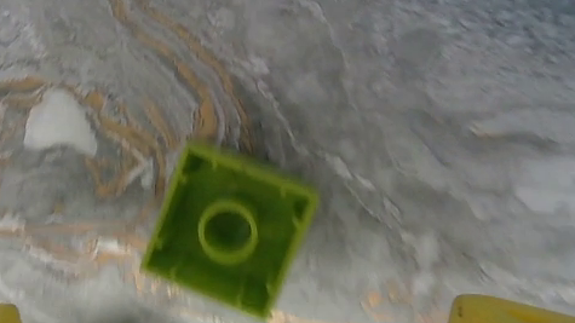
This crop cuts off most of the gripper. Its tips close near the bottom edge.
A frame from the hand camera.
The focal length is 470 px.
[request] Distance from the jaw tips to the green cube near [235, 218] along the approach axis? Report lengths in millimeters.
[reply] 25
